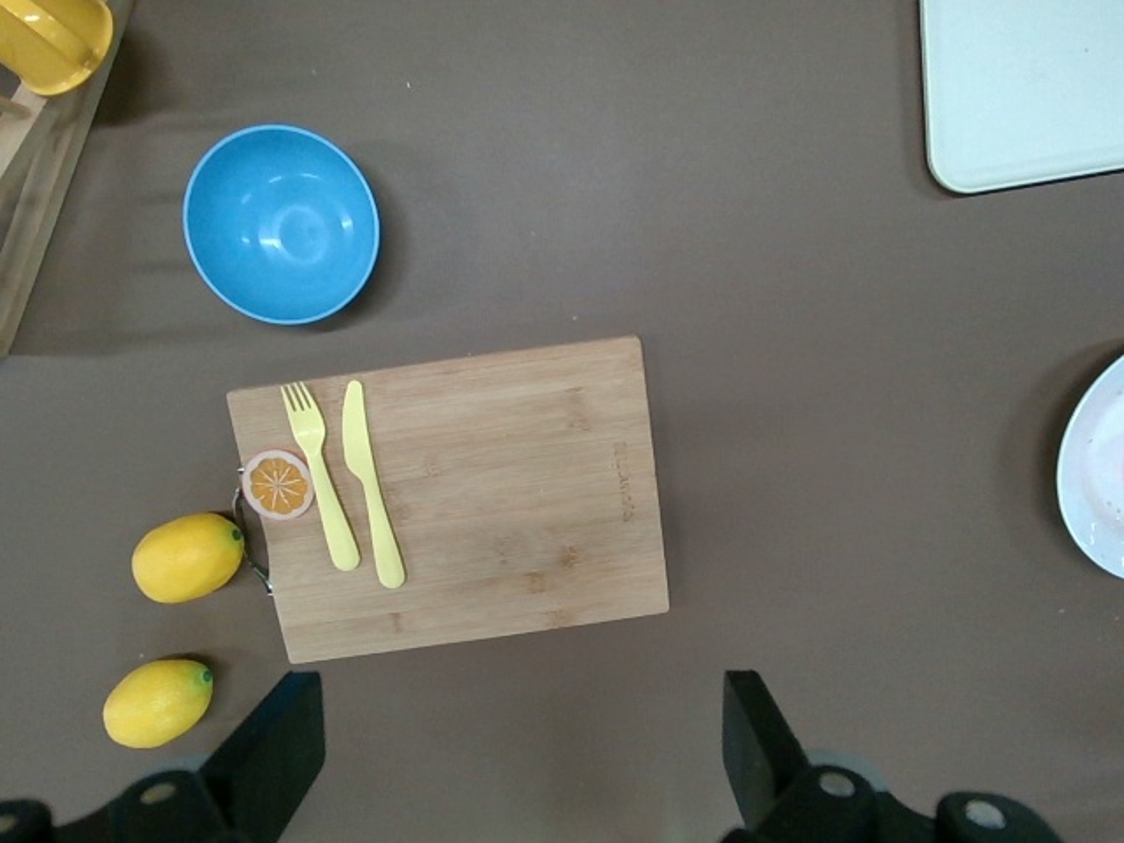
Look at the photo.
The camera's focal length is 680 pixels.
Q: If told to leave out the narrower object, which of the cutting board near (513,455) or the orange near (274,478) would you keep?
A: the cutting board
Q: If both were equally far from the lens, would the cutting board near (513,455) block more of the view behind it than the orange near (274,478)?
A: yes
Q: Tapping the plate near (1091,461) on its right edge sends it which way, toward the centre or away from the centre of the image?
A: toward the centre
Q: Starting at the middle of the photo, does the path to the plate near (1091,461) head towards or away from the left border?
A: away from
